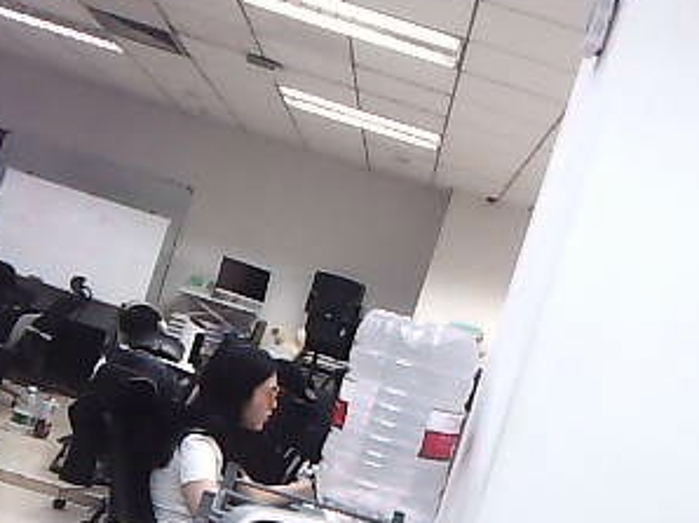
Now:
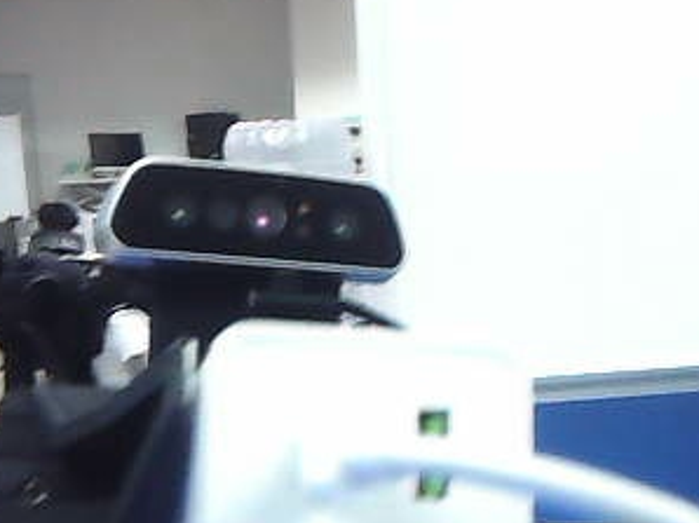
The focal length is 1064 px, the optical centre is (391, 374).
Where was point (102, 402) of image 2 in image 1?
moved
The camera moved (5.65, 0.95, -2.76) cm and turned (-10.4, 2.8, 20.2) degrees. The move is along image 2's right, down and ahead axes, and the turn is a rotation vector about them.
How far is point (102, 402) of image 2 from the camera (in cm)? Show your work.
Same point in image 1: it moved, so can't triangulate
Depth ≈ 18.4 cm
